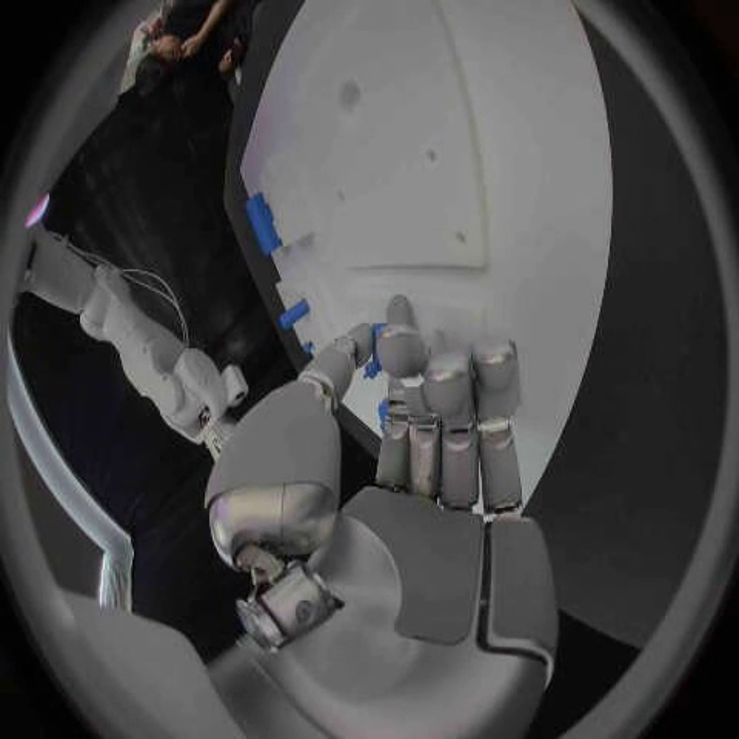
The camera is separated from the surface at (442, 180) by 0.07 metres.
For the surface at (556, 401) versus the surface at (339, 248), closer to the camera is the surface at (556, 401).
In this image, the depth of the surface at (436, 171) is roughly 0.07 metres.
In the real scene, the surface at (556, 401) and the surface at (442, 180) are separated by 0.10 metres, point to point.
